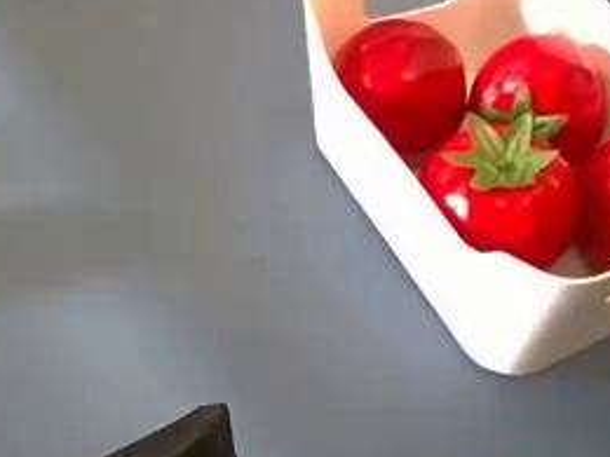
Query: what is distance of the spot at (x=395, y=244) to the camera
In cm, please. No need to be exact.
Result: 34 centimetres
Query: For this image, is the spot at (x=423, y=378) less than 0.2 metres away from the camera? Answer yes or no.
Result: no
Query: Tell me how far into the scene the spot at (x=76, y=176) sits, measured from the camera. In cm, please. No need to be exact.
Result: 37 centimetres
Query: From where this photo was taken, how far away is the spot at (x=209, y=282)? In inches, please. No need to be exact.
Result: 13 inches
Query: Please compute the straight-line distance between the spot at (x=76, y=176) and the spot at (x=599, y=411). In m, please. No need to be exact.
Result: 0.26 metres
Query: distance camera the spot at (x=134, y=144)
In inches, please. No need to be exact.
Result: 15 inches
